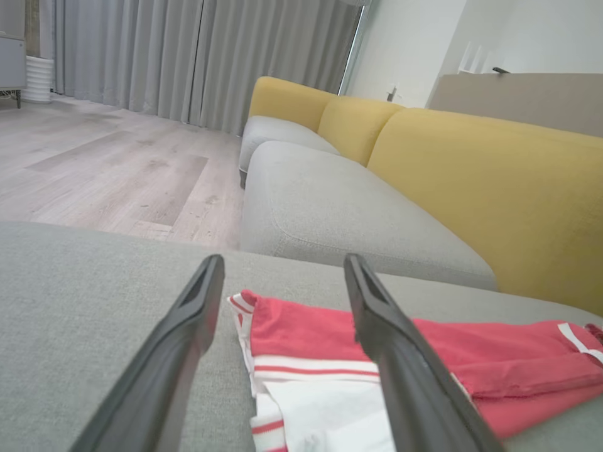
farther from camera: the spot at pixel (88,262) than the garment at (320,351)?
yes
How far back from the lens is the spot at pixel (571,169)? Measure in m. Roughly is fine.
0.68
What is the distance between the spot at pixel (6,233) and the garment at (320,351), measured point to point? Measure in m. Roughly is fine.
0.37
